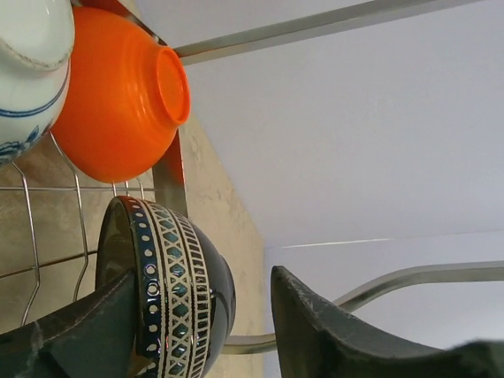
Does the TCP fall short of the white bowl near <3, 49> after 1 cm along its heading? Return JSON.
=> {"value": true}
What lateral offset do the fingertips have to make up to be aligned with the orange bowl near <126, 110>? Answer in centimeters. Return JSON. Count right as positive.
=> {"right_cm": -4.7}
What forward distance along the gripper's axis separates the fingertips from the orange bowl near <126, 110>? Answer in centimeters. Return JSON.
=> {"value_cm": 9.3}
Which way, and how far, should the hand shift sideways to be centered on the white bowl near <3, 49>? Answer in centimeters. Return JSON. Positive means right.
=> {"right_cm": -5.8}
